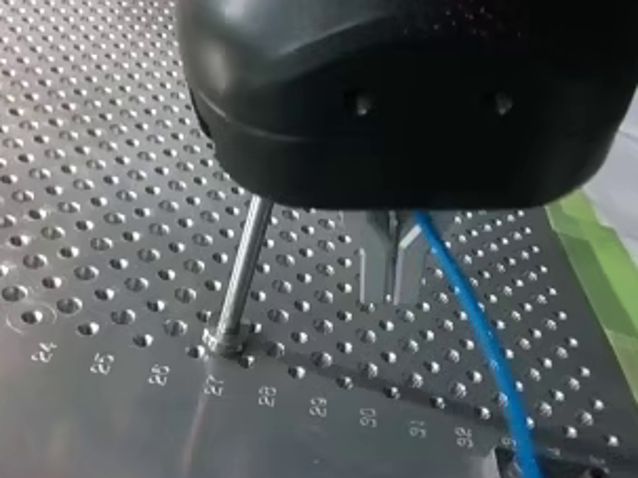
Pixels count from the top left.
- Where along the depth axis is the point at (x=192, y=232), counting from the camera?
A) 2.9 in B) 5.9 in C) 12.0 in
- C)
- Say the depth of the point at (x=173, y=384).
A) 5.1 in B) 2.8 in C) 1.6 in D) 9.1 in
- D)
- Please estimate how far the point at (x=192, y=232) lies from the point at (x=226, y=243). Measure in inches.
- 0.6 in.
